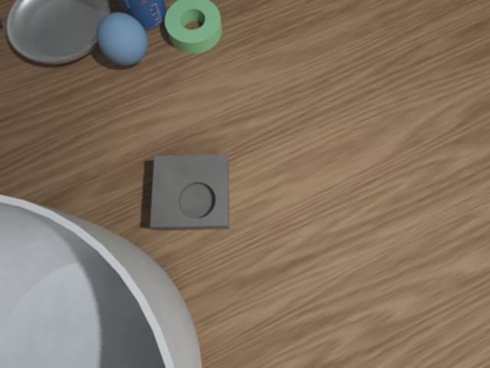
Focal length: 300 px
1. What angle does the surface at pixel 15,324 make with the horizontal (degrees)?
0°.
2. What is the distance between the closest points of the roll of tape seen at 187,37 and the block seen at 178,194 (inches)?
5.9 inches.
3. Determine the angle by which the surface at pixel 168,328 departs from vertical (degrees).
0°.
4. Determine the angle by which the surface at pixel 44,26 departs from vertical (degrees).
90°.
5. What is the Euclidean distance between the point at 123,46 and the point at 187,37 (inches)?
3.0 inches.
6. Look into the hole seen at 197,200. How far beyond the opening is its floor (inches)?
0.3 inches.
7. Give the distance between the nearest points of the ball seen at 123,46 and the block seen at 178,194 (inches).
5.1 inches.
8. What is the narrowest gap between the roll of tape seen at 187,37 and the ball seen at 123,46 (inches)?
1.0 inches.
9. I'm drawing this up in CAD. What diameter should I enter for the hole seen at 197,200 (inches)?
1.5 inches.
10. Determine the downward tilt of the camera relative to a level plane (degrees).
75°.
